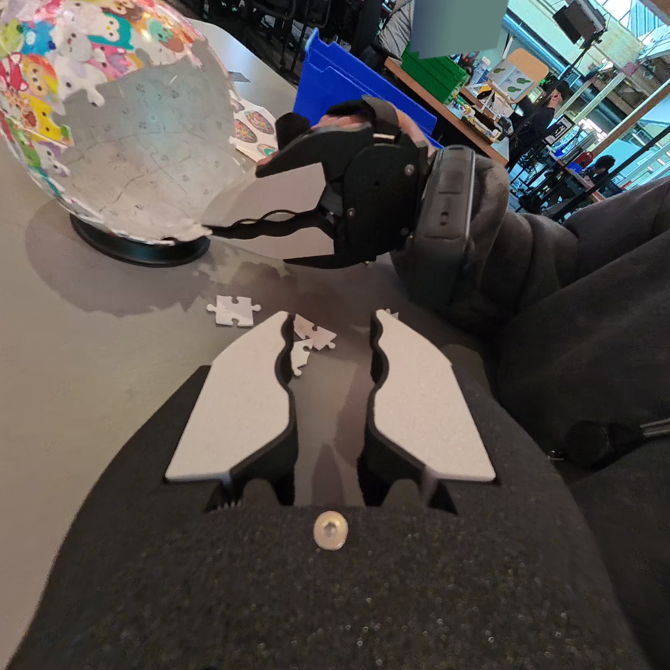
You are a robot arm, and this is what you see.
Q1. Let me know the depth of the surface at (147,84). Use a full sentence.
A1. The camera is separated from the surface at (147,84) by 135 mm.

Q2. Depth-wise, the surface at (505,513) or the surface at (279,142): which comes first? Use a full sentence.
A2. Of the surface at (279,142) and the surface at (505,513), the one nearer the lens is the surface at (505,513).

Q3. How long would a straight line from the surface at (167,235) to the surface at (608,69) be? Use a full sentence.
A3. Taking depth into account, the surface at (167,235) and the surface at (608,69) are 7709 mm apart.

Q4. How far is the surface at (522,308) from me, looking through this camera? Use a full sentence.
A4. From the viewpoint of this photo, the surface at (522,308) is 318 mm away.

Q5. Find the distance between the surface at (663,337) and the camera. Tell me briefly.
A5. The surface at (663,337) is at a depth of 205 mm.

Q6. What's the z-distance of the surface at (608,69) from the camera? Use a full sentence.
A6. The distance between the lens and the surface at (608,69) is 4626 mm.

